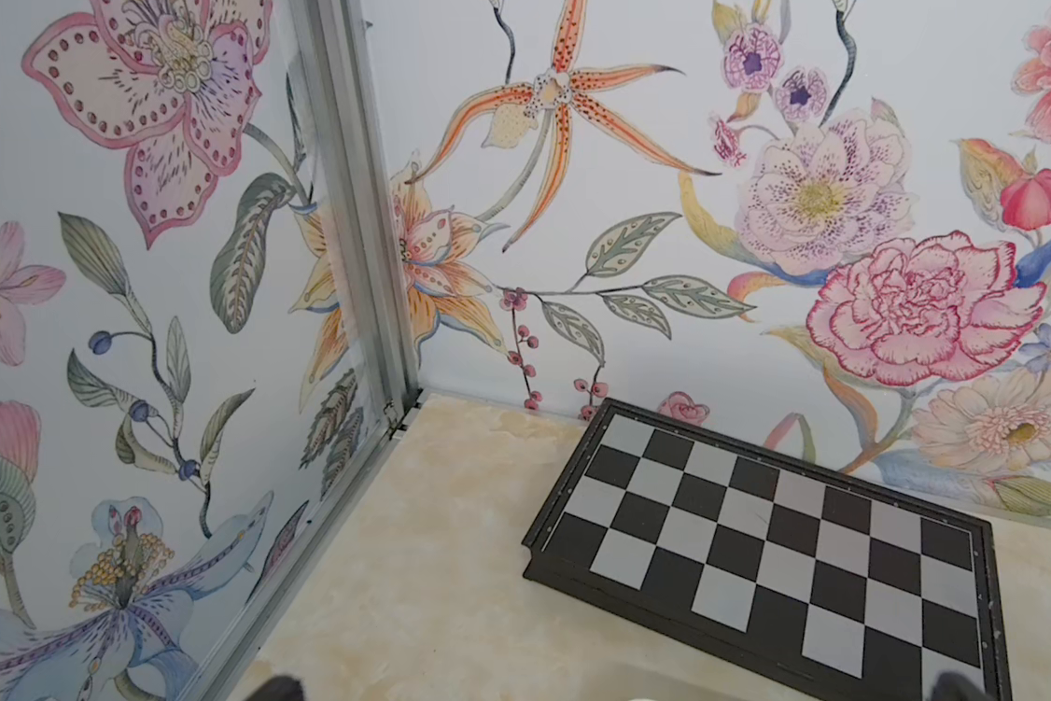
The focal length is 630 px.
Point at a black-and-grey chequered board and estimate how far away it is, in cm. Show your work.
Position in the image: (787, 567)
Edges: (561, 477), (1000, 648)
Size in the image = sqrt((1000 - 561)^2 + (648 - 477)^2) = 471 px
Actual size: about 31.0 cm
Depth = focal length * actual size / size in the image = 630 * 31.0 / 471 = 41.5 cm
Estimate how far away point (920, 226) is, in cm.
44.1
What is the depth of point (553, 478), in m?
0.526
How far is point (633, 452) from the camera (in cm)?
50.2
